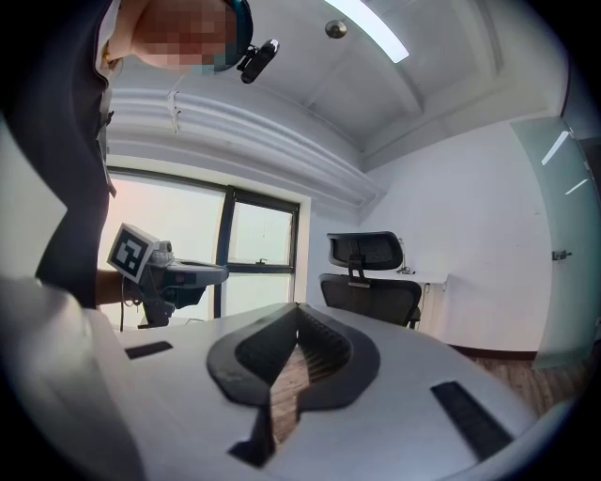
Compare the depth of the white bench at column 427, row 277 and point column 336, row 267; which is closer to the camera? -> white bench at column 427, row 277
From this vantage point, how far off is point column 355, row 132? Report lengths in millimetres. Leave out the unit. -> 2169
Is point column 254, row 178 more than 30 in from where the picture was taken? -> Yep.
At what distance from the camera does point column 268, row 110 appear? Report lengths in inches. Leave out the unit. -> 56.0
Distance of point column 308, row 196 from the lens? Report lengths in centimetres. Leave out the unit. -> 173.9
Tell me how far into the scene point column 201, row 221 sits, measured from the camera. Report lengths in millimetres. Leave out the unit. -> 1311
